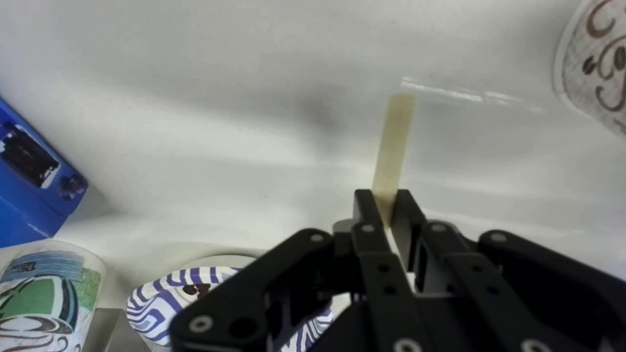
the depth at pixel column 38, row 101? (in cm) 17.6
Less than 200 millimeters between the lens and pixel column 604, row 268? No.
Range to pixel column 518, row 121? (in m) 0.185
